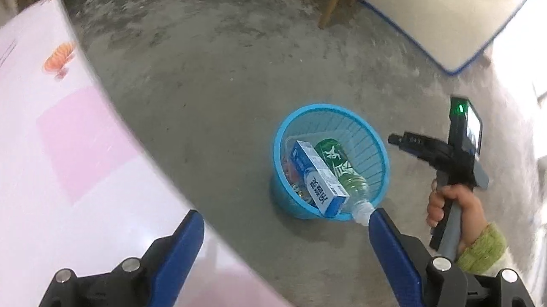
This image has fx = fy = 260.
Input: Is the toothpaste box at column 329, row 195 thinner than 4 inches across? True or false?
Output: True.
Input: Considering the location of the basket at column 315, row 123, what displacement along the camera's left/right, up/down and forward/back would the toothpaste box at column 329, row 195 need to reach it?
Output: Left by 0.3 inches, up by 5.4 inches, forward by 5.9 inches.
